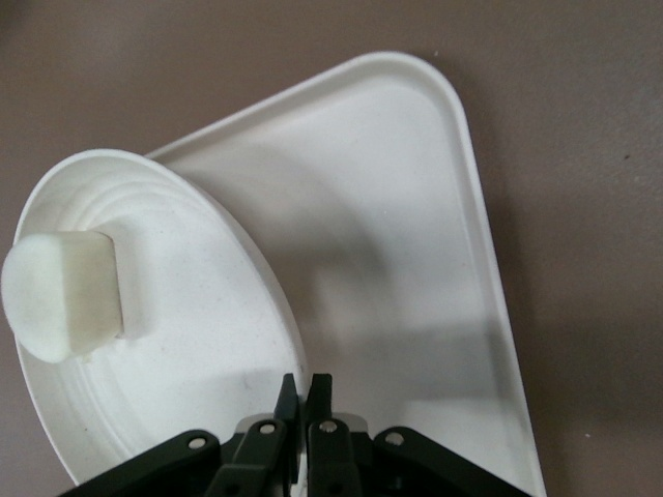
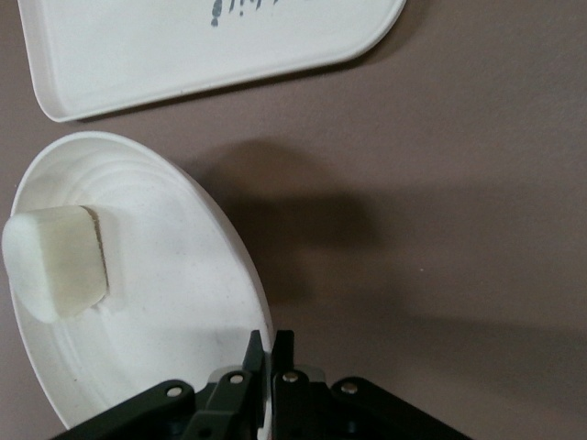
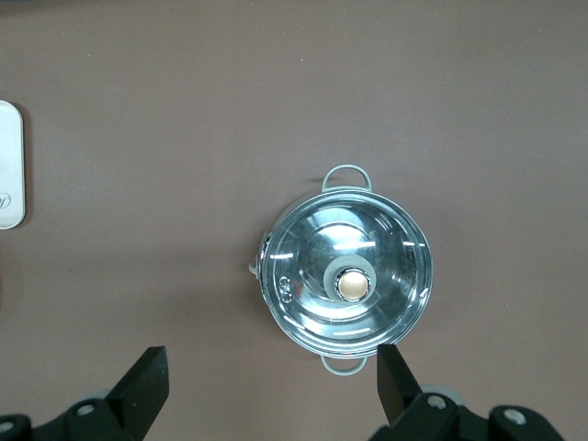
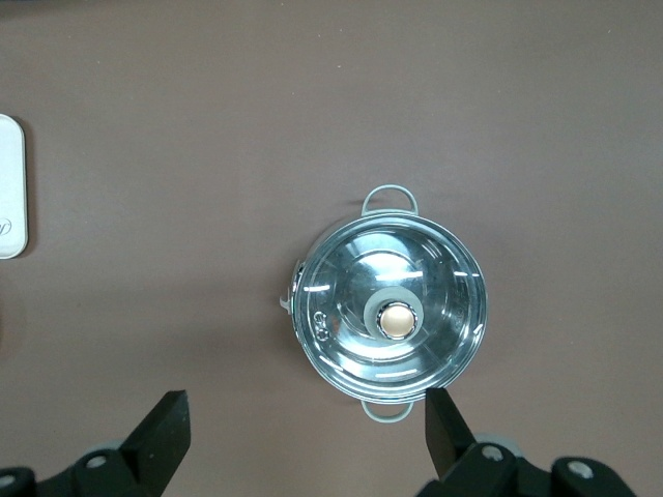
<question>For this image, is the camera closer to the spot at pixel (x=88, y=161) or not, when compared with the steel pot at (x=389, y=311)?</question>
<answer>nope</answer>
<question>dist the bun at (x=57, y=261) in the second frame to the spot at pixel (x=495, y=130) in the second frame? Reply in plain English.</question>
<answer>It's about 23.0 centimeters.</answer>
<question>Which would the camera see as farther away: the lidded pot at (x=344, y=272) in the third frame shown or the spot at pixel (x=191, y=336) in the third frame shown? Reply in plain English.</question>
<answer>I think the spot at pixel (x=191, y=336) in the third frame shown.</answer>
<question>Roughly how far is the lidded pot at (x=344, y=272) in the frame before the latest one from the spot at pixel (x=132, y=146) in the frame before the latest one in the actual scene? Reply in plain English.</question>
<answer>The distance is about 43.2 centimeters.</answer>
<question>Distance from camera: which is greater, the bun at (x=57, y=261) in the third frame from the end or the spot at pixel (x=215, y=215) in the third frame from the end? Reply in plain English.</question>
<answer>The more distant is the bun at (x=57, y=261) in the third frame from the end.</answer>
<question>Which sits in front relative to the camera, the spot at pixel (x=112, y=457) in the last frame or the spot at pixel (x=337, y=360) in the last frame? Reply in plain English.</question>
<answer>Looks like the spot at pixel (x=112, y=457) in the last frame.</answer>
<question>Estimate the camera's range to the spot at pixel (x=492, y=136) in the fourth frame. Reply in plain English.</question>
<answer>It's roughly 61.7 centimeters from the lens.</answer>
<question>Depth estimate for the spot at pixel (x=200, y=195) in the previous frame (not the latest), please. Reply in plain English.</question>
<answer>Roughly 62.5 centimeters.</answer>
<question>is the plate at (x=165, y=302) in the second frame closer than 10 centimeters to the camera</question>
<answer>nope</answer>
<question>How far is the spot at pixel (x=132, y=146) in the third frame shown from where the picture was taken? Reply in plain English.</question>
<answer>61.9 centimeters from the camera.</answer>
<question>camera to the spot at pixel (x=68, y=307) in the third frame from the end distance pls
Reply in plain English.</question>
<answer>Approximately 20.2 centimeters.</answer>
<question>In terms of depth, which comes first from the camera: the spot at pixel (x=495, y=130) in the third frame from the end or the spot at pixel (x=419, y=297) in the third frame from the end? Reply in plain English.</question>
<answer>The spot at pixel (x=495, y=130) in the third frame from the end is closer to the camera.</answer>
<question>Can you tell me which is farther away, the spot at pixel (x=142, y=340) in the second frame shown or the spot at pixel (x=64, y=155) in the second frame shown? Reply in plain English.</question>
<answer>I'd go with the spot at pixel (x=142, y=340) in the second frame shown.</answer>
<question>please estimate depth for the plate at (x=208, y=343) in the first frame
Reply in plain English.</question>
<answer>Estimated at 20.0 centimeters.</answer>
